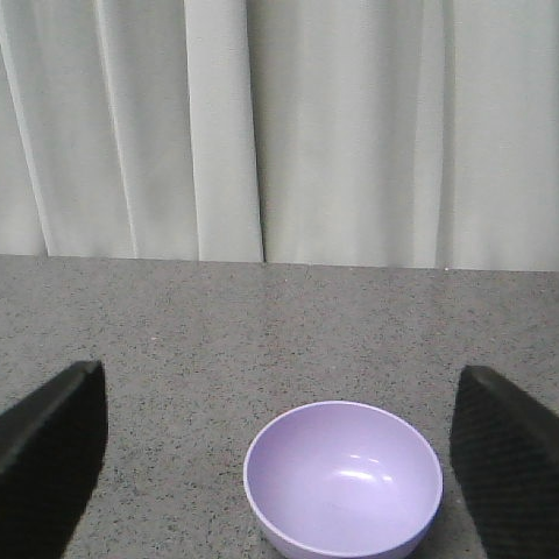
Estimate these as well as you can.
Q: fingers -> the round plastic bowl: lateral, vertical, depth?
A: right: 5 centimetres, down: 24 centimetres and forward: 25 centimetres
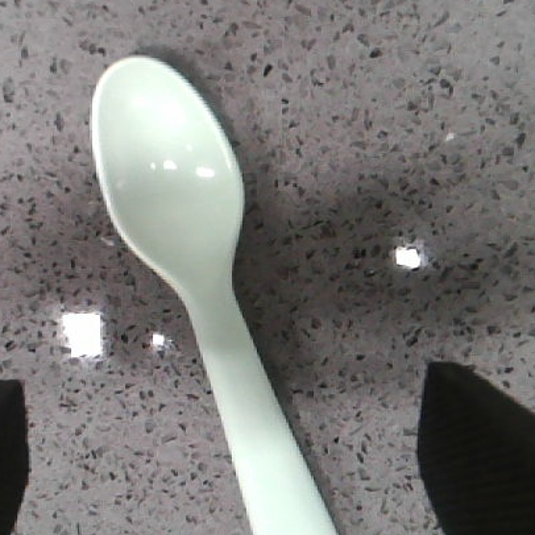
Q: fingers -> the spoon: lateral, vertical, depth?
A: left: 1 centimetre, up: 3 centimetres and forward: 6 centimetres
